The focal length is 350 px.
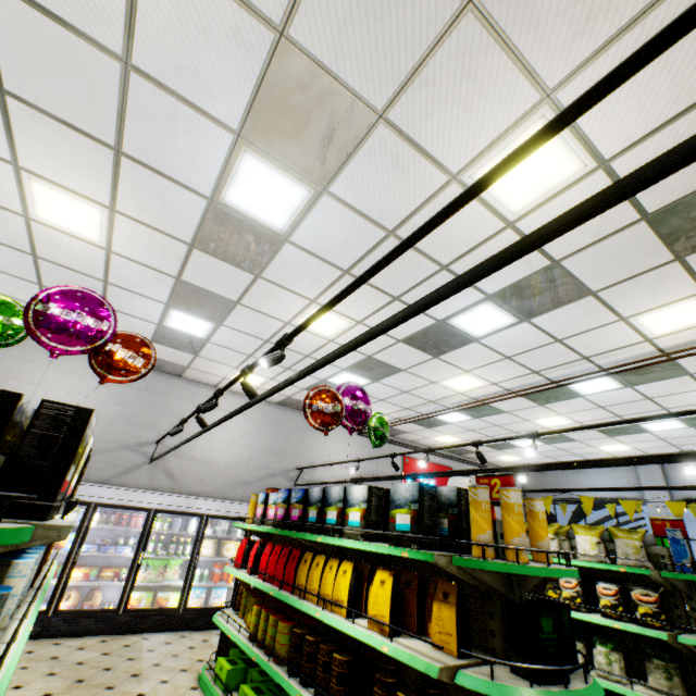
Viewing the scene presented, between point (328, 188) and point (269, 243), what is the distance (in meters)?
1.13

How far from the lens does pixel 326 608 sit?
10.3 ft

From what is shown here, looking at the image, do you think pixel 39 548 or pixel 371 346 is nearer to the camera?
pixel 39 548

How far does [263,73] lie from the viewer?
2635 millimetres

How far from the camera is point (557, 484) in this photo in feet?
48.0

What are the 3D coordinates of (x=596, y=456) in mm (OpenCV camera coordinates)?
(8541, 3719, 11961)

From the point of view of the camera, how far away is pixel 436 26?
2.30 m

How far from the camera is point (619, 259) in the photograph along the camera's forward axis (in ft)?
12.9

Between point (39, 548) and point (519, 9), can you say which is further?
point (39, 548)

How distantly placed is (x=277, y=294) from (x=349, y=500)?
3095mm

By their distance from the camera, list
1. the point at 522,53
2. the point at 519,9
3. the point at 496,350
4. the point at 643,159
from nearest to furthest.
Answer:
the point at 519,9, the point at 522,53, the point at 643,159, the point at 496,350

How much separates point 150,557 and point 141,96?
24.5ft

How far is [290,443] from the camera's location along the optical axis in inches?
393

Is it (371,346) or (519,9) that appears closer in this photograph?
(519,9)

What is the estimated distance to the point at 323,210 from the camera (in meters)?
3.73

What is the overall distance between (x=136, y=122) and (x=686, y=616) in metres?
7.79

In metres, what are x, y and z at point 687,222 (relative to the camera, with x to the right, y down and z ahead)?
(3.35, -1.24, 3.43)

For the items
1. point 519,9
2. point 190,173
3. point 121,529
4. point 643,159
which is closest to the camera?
point 519,9

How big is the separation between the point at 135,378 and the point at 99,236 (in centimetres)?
219

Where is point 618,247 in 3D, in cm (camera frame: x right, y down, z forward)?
(295, -110, 379)

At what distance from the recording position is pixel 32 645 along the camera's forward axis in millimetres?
5246

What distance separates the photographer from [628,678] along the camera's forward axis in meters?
3.86

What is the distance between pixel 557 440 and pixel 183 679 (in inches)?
422
